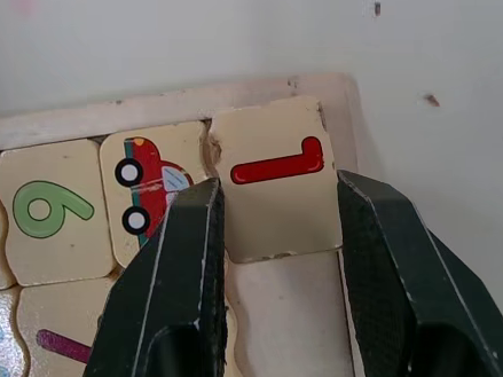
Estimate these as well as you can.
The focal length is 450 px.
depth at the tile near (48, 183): 12 cm
